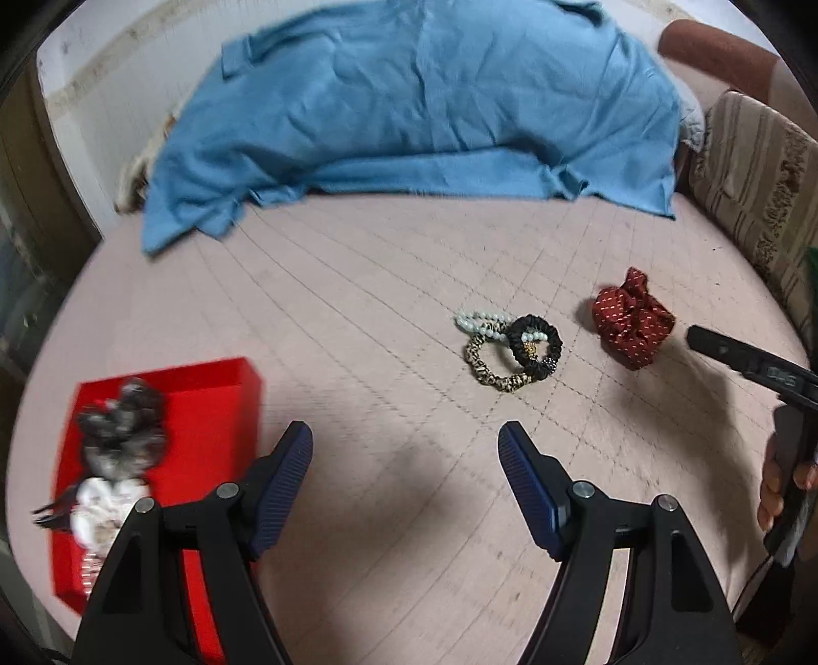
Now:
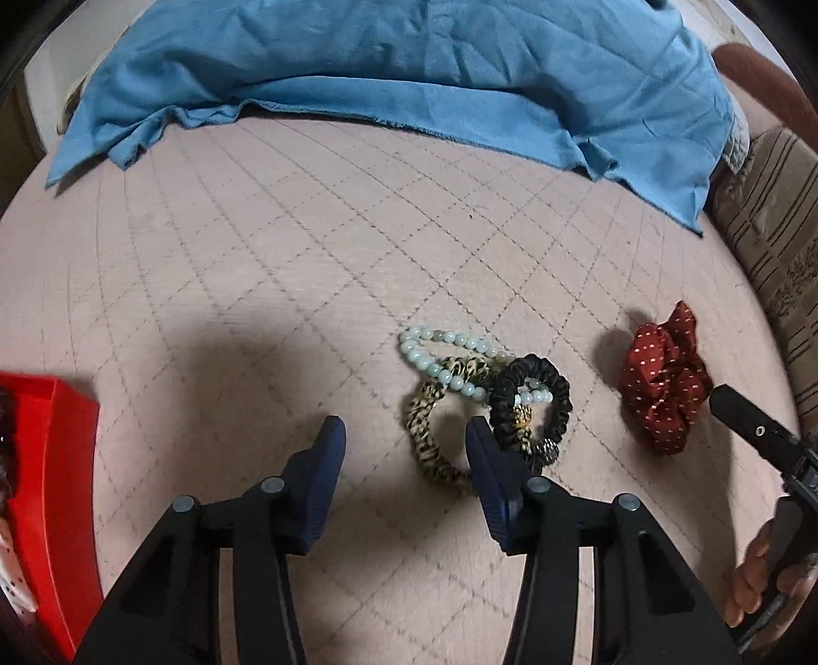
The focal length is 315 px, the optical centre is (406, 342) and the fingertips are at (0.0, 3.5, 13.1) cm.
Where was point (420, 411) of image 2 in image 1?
[473, 349]
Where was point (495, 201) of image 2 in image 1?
[499, 235]
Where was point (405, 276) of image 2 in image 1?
[452, 288]
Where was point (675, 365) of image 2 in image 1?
[634, 309]
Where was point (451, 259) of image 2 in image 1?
[476, 275]
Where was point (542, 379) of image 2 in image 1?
[538, 327]
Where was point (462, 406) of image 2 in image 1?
[495, 348]
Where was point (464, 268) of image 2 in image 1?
[485, 279]
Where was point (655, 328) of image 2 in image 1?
[614, 288]
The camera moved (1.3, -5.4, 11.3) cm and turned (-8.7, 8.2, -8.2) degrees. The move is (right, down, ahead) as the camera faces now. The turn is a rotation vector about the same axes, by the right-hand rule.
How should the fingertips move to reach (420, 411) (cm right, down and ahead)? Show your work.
In image 1: (473, 349)
Lens distortion: small
With the camera's turn undone = (473, 349) rotated by (8.7, -8.2, 8.2) degrees = (429, 308)
Parallax in y = 308 - 411 = -103 px
Pixels from centre = 308 - 342 = -34 px
Depth = (focal length * move down - pixels from centre * move ahead) / parallax = (315 * (-5.4) - (-34) * 11.3) / (-103) = (-1701 - (-384.2)) / (-103) = -1316.8 / (-103) = 12.8 cm
Right of the camera = (x - centre x) * depth / focal length = (420 - 406) * 12.8 / 315 = 0.6 cm
Down from the camera = (y - centre y) * depth / focal length = (411 - 342) * 12.8 / 315 = 2.8 cm
Offset = (right, down, depth) - fingertips = (0.6, 2.8, 12.8) - (0.0, 3.5, 13.1) = (0.6, -0.7, -0.3) cm
If I closed now, would that point be between the fingertips? yes
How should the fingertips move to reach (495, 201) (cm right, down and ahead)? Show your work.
In image 1: (499, 235)
Lens distortion: too large to triangulate
Depth by eye ≈ 21.2 cm
Right of the camera ≈ 6.7 cm
Down from the camera ≈ -10.6 cm
Offset = (right, down, depth) - fingertips = (6.7, -10.6, 21.2) - (0.0, 3.5, 13.1) = (6.7, -14.1, 8.1) cm
If I closed now, would that point be between the fingertips? no
